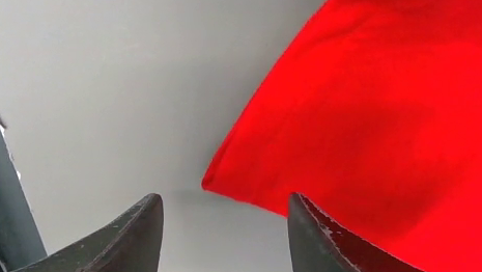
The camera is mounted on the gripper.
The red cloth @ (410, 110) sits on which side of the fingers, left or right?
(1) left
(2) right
2
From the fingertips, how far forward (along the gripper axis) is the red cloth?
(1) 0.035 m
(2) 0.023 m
2
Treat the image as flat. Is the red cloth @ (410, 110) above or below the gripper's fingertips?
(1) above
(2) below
1
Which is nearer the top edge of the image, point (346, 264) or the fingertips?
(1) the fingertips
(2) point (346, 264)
1
